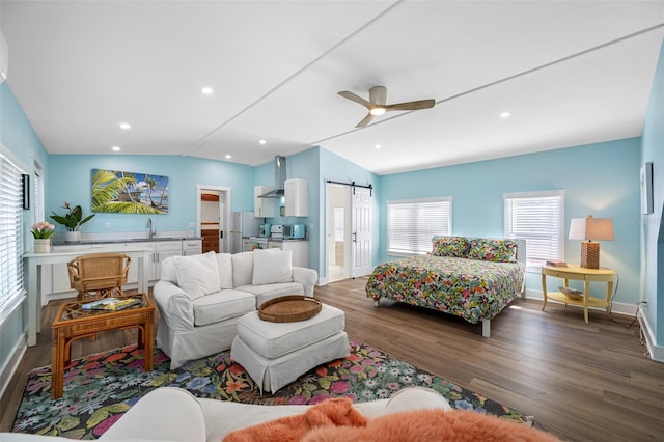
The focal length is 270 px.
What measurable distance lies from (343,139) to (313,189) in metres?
1.15

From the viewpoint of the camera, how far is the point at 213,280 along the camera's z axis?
2.95m

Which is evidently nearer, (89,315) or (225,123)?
(89,315)

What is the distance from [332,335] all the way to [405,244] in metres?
4.26

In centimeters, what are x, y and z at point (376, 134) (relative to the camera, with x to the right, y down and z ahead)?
(72, -142, 448)

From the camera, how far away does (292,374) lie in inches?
82.1

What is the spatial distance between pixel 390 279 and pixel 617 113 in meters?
3.38

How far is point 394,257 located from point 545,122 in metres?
3.82

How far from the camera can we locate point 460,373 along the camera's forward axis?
2322 mm

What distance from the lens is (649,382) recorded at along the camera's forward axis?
218 cm

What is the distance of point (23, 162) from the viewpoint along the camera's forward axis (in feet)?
9.22

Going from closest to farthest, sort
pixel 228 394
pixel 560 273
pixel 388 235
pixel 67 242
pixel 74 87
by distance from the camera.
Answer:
1. pixel 228 394
2. pixel 74 87
3. pixel 560 273
4. pixel 67 242
5. pixel 388 235

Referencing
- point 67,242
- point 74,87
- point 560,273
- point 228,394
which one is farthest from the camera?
point 67,242

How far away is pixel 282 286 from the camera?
3236mm

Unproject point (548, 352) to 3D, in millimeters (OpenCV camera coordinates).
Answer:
(2126, 1290, 2686)

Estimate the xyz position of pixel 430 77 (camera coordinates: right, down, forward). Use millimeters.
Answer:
(1000, -1466, 2787)

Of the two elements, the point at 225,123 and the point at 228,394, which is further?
the point at 225,123

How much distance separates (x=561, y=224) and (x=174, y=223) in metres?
7.10

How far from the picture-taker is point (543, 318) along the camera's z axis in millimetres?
3619

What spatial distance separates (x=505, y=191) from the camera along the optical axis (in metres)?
4.84

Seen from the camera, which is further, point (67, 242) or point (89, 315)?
point (67, 242)

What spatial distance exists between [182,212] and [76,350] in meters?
3.62

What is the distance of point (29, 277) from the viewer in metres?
2.81
